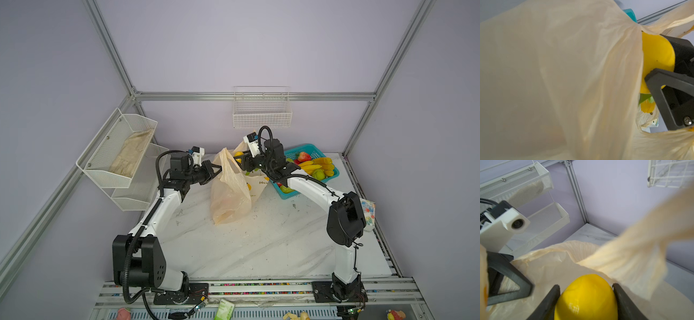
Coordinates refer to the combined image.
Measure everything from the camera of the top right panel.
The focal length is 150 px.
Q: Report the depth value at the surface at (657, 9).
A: 27.5 inches
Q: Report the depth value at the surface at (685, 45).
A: 6.2 inches
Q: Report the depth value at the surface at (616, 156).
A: 3.1 inches
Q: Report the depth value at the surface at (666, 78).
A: 4.7 inches
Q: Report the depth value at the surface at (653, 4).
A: 25.8 inches
